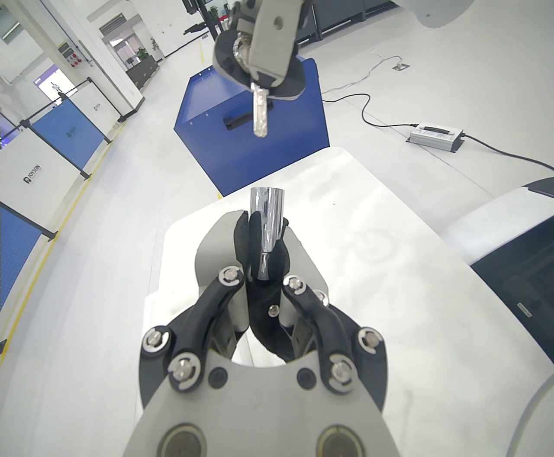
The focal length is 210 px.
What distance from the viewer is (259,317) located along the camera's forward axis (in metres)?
0.111

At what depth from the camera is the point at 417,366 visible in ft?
0.855

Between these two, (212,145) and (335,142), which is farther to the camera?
(335,142)

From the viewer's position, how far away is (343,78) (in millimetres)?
2170

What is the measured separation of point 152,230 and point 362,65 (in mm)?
2808

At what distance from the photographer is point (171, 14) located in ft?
15.424

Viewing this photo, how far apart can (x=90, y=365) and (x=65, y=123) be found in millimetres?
4336

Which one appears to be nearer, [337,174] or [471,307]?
[471,307]

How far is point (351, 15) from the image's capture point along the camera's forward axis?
3.116m

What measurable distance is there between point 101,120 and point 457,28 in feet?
20.771

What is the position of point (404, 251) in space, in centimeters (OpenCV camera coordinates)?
(24.5, 3.3, 35.6)

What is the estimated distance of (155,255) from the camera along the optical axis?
1.589 metres

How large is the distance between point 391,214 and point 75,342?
2.038m

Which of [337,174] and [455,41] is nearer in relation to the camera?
[337,174]

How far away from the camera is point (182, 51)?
5.764 metres

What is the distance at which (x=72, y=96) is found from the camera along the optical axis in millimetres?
3817

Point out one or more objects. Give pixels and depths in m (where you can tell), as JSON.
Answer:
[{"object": "lock", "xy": [266, 216], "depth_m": 0.111}, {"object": "key", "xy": [260, 118]}]

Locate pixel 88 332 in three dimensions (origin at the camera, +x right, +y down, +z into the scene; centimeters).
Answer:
(-124.9, 70.1, 137.9)
